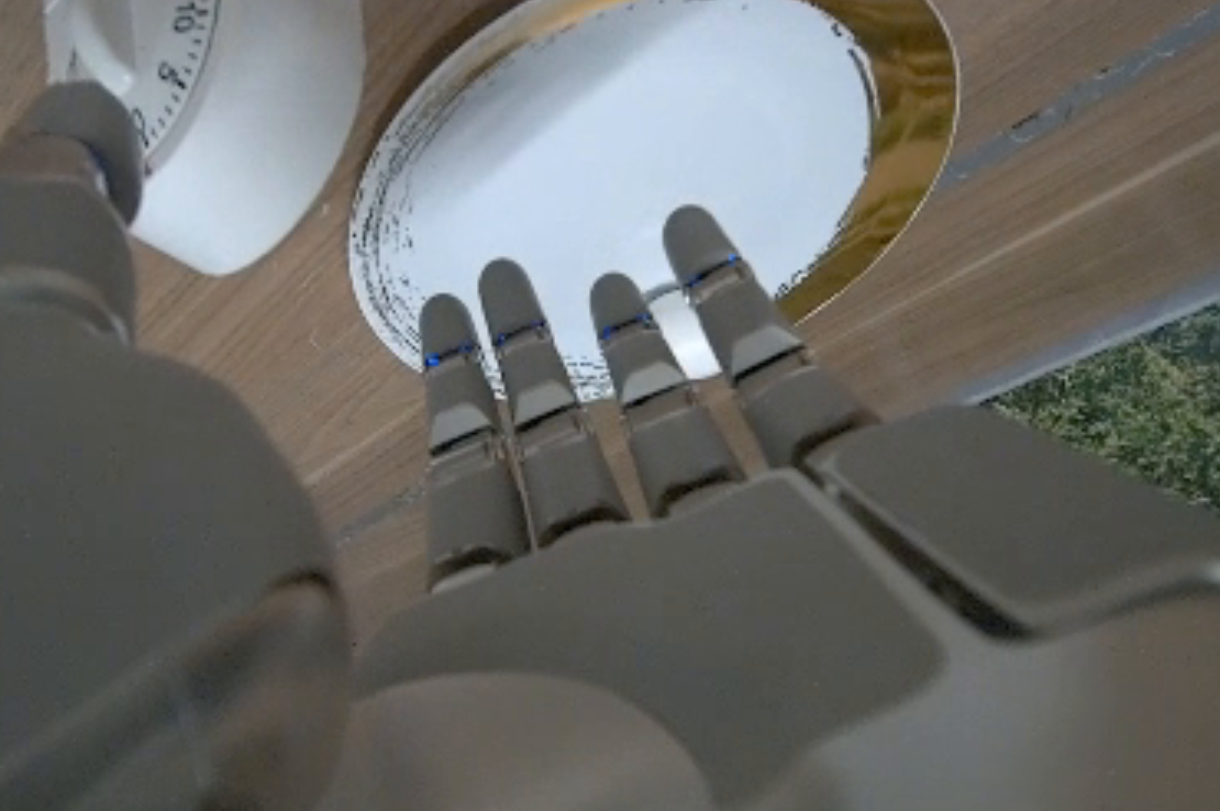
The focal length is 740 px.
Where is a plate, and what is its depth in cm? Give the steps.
Location: (717, 77)
Endpoints: (378, 333), (925, 1)
Span in the image = sqrt((925 - 378)**2 + (333 - 1)**2) = 640 px
Real span ~ 24.3 cm
Depth = focal length * real span / span in the image = 740 * 24.3 / 640 = 28.1 cm
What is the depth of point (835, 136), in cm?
31.1
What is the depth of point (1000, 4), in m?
0.277
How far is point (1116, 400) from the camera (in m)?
0.515
